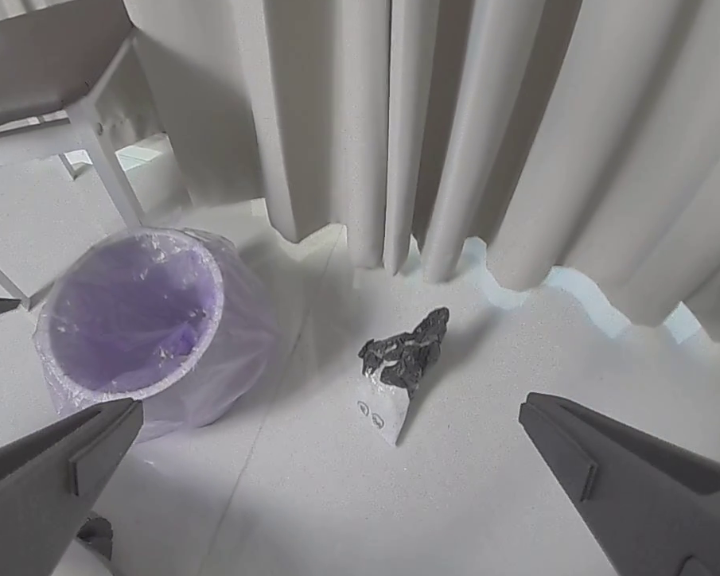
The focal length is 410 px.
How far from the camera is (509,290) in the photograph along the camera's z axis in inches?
29.28

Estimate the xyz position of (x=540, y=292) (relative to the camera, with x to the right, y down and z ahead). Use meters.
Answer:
(0.333, 0.016, 0.742)

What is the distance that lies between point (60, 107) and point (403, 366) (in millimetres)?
489

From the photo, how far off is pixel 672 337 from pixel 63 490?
0.889 m

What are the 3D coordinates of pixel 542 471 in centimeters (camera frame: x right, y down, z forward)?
(26.7, 27.6, 57.9)

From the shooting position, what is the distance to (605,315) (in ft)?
2.343

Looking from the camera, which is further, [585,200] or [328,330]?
[328,330]

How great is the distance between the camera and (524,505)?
0.554 m

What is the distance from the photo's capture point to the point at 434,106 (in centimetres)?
48.2

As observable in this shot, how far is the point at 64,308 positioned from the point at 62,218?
0.524 m

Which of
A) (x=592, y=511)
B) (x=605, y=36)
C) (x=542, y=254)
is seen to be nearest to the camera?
(x=592, y=511)

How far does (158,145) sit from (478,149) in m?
0.835

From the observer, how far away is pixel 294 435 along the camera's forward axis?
1.990 ft

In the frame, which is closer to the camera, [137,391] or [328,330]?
[137,391]

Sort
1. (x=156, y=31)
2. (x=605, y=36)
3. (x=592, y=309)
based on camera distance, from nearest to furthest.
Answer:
(x=605, y=36)
(x=156, y=31)
(x=592, y=309)

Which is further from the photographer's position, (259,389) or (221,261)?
(259,389)

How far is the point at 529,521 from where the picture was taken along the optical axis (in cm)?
54.1

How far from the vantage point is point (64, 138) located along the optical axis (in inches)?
15.22

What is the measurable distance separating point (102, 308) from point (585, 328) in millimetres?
767

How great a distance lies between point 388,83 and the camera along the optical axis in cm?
42.6

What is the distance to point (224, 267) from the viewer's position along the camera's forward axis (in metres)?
0.477

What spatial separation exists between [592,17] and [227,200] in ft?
2.297

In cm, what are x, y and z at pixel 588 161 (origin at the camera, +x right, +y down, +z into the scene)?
(29.5, -14.9, 47.6)
